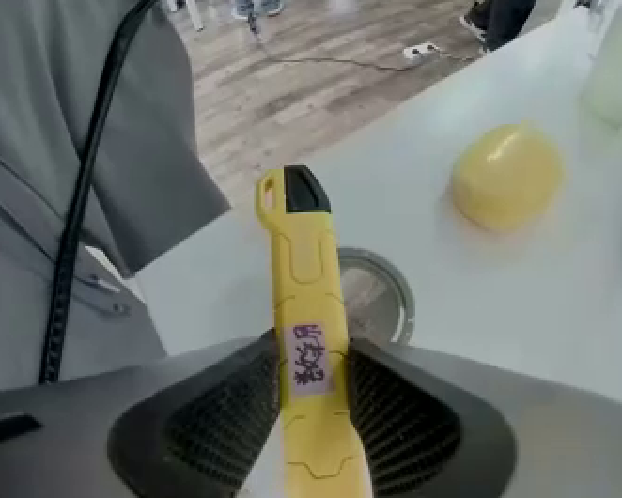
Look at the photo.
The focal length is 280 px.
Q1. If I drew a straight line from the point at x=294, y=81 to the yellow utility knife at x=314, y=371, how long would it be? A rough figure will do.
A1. 60 inches

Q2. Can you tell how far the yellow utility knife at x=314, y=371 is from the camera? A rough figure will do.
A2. 4 inches

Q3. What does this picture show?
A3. It shows a gripper holding a yellow utility knife over a white table.

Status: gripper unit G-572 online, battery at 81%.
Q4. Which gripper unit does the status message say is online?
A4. The gripper unit online is G-572.

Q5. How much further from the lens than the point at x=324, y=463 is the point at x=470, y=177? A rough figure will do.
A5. 2 inches

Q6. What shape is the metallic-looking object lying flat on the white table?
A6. It is round, like a shallow disc.

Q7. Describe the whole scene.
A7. A gripper with two dark, textured fingers holds a yellow tool with a black end and a handwritten label above a white table. A round metallic object and a rounded yellow object rest on the table. Grey fabric with a black strip hangs at the left, and a wood-look floor with a cable and people's feet is visible beyond.

